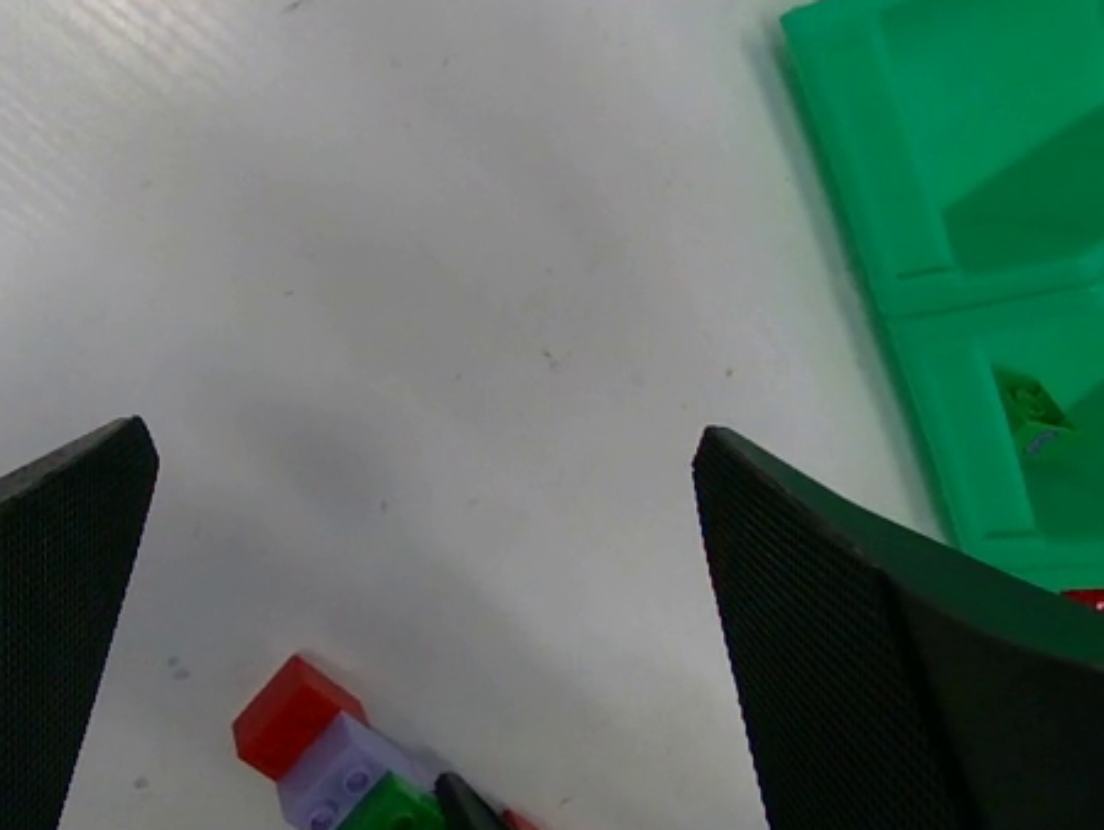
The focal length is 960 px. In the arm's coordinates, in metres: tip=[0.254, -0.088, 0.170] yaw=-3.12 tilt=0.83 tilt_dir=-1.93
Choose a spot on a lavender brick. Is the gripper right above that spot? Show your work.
Lavender brick: pixel (349, 757)
Spot straight below the gripper: (244, 321)
Gap right in the image ≈ 0.024 m
Gap up in the image ≈ -0.134 m
Image right, in the arm's axes = (cos(yaw), sin(yaw)) = (cos(-3.12), sin(-3.12)) = (-1.000, -0.022)
Image up, in the arm's axes = (-sin(yaw), cos(yaw)) = (0.022, -1.000)
Move = gap right × image right + gap up × image up = 0.024 × (-1.000, -0.022) + (-0.134) × (0.022, -1.000) = (-0.027, 0.133) m
Goal = tip + move = (0.254, -0.088) + (-0.027, 0.133) = (0.227, 0.045) m
Length of the move = √((-0.027)² + 0.133²) = 0.136 m
Lined up (within 0.02 m)? 0.136 ≥ 0.02, so no
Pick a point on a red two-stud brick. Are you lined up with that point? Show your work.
Red two-stud brick: pixel (300, 701)
Spot straight below the gripper: (244, 321)
Gap right in the image ≈ 0.013 m
Gap up in the image ≈ -0.122 m
Image right, in the arm's axes = (cos(yaw), sin(yaw)) = (cos(-3.12), sin(-3.12)) = (-1.000, -0.022)
Image up, in the arm's axes = (-sin(yaw), cos(yaw)) = (0.022, -1.000)
Move = gap right × image right + gap up × image up = 0.013 × (-1.000, -0.022) + (-0.122) × (0.022, -1.000) = (-0.016, 0.122) m
Goal = tip + move = (0.254, -0.088) + (-0.016, 0.122) = (0.238, 0.034) m
Length of the move = √((-0.016)² + 0.122²) = 0.123 m
Lined up (within 0.02 m)? 0.123 ≥ 0.02, so no
